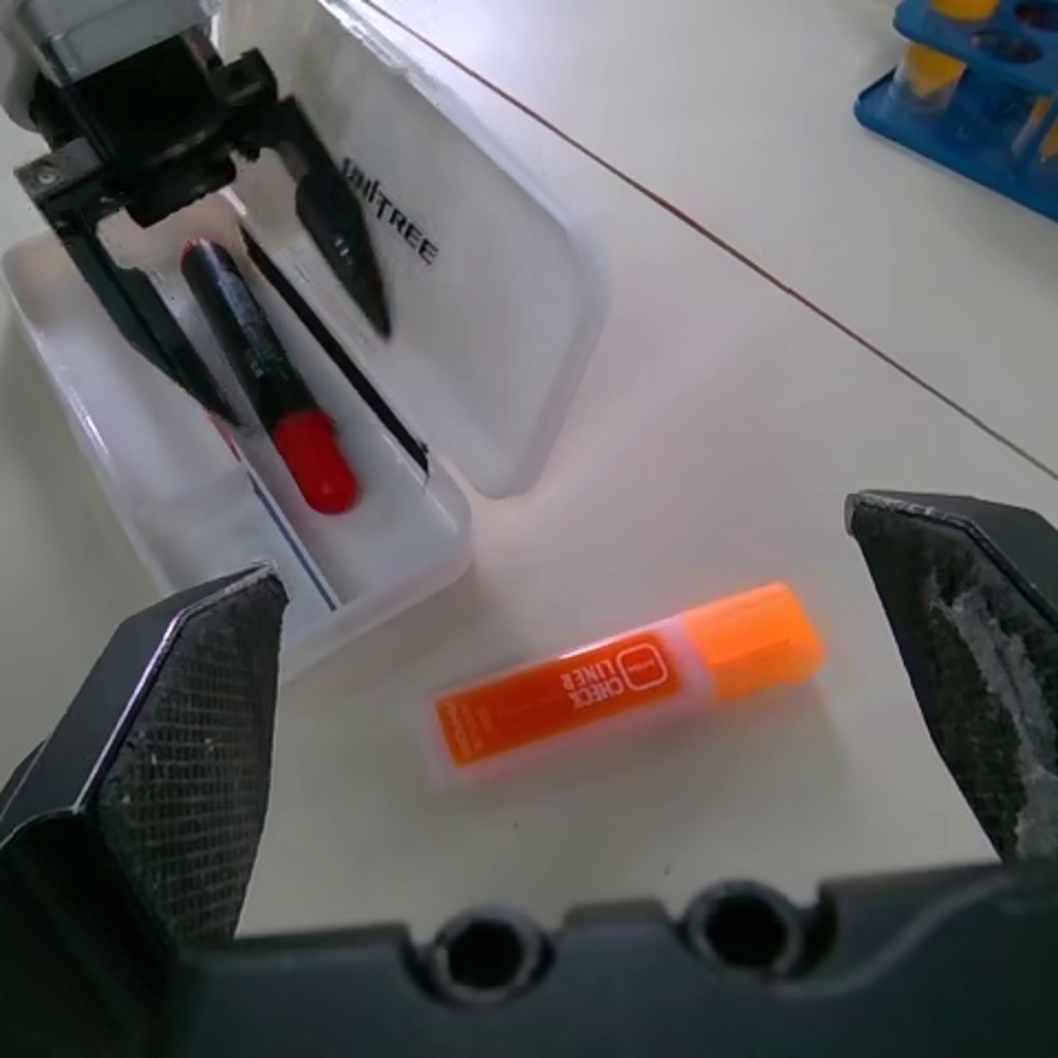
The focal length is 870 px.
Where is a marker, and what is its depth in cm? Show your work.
Position in the image: (263, 378)
Opposite edges: (245, 392), (293, 365)
Apparent size = sqrt((293 - 245)**2 + (392 - 365)**2) = 55 px
Actual size ~ 1.7 cm
Distance = focal length * actual size / apparent size = 870 * 1.7 / 55 = 26.9 cm
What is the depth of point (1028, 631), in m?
0.067
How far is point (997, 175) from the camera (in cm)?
37.9
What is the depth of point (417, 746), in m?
0.229
